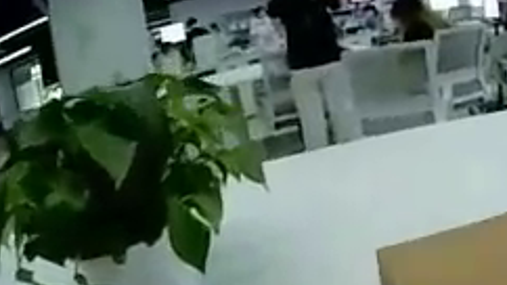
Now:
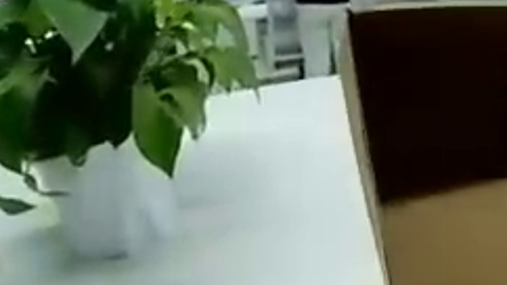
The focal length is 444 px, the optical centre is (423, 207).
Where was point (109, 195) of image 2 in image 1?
[148, 284]
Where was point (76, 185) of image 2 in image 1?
[120, 280]
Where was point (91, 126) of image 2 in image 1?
[127, 230]
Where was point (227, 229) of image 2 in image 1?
out of view
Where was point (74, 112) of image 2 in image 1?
[112, 220]
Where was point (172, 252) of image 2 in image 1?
out of view
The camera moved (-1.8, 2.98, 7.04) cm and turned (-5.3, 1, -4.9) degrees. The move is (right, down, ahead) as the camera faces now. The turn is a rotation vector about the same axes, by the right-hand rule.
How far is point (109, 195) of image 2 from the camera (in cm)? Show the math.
Match in image 1: (148, 284)
Lens distortion: too large to triangulate
Depth by eye ≈ 34.1 cm
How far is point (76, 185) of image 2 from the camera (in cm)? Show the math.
Match in image 1: (120, 280)
Lens distortion: too large to triangulate
Depth by eye ≈ 31.2 cm
